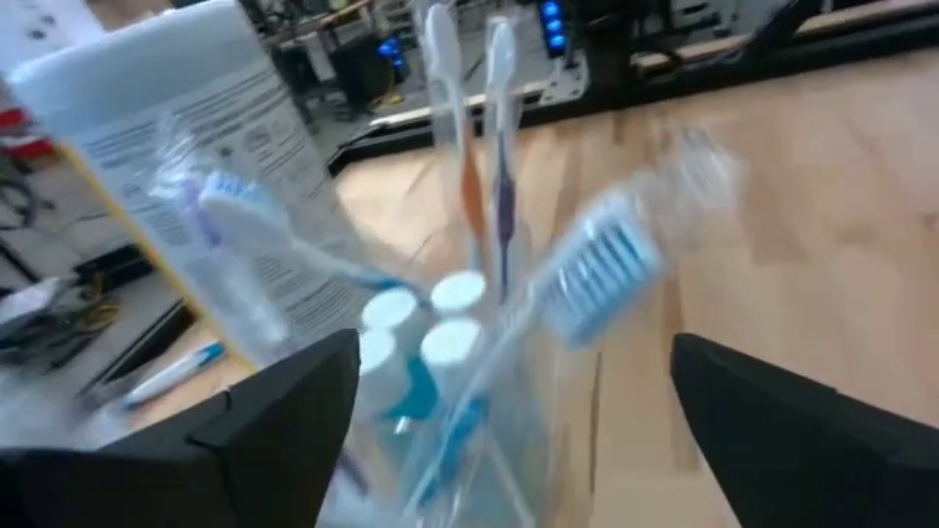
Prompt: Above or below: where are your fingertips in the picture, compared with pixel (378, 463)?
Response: Above

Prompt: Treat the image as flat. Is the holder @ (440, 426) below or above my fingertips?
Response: Below

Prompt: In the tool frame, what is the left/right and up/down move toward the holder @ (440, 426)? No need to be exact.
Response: 1 in left, 2 in down

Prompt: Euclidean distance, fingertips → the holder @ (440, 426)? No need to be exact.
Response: About 3 in

